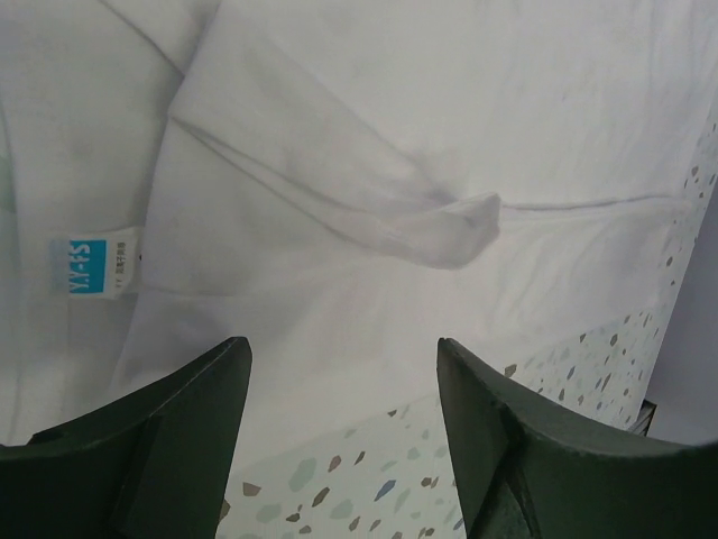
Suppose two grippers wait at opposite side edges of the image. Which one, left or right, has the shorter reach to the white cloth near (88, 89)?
left
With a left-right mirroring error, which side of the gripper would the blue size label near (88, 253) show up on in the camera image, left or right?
right
